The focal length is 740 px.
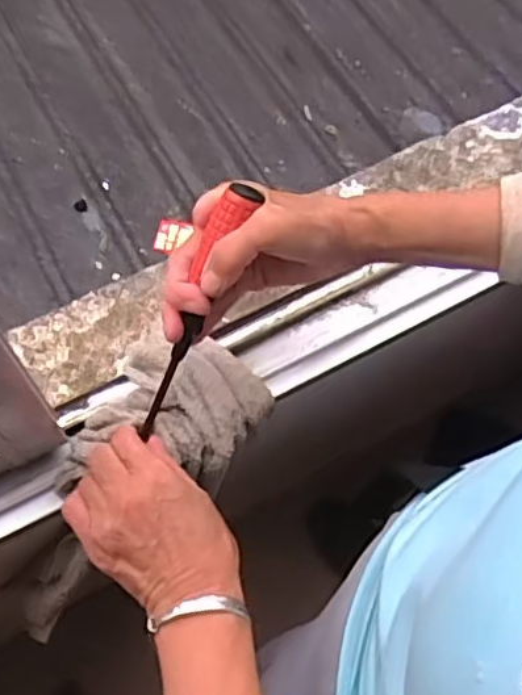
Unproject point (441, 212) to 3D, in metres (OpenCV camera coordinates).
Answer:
(0.105, -0.080, 0.441)

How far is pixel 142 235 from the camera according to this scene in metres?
1.991

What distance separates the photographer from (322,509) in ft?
4.670

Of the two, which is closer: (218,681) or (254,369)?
(218,681)

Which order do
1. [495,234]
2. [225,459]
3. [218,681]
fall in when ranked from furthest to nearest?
[225,459]
[495,234]
[218,681]

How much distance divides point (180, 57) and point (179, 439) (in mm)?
1935

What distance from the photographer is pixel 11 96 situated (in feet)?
6.872

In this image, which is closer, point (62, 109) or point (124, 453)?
point (124, 453)

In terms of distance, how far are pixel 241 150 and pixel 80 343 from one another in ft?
5.510

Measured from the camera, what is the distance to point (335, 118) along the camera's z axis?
2.172 m

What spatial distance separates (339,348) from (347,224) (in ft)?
0.465

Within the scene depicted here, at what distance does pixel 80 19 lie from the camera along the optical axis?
2209 mm

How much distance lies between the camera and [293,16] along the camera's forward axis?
91.66 inches

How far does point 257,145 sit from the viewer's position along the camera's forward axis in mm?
2134

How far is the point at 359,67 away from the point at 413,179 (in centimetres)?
182.8

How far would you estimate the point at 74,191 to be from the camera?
2022mm

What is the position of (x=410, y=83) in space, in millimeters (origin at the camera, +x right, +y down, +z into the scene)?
(462, -825, 2304)

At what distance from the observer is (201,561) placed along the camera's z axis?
17.08 inches

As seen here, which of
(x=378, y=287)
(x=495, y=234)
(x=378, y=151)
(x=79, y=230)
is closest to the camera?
(x=495, y=234)

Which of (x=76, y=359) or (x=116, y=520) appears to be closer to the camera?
(x=116, y=520)

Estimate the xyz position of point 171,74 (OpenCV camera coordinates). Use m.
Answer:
(-0.272, -0.828, 2.173)

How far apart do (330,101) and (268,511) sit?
1.314 metres

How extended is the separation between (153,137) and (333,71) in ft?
2.038
